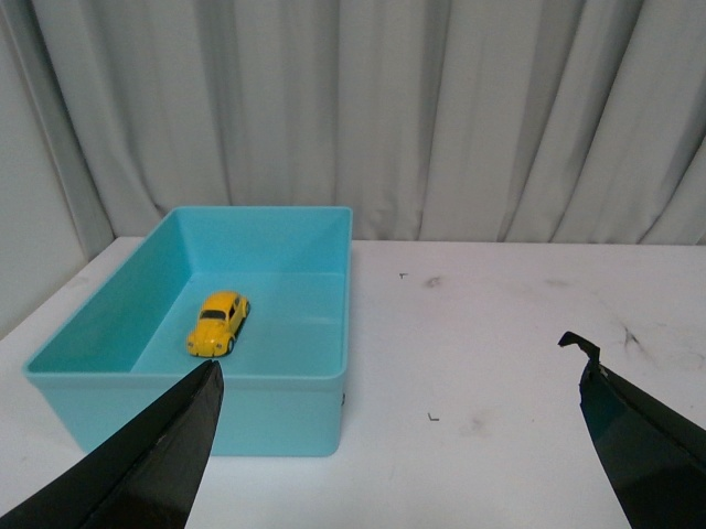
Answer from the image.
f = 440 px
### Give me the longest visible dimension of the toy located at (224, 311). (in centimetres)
The length of the toy located at (224, 311) is about 8 centimetres.

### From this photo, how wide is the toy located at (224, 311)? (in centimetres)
The true width of the toy located at (224, 311) is 4 centimetres.

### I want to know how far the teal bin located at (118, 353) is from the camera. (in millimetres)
The teal bin located at (118, 353) appears at a camera distance of 431 millimetres.

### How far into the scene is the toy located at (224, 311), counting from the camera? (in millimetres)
Seen from the camera, the toy located at (224, 311) lies at a depth of 468 millimetres.

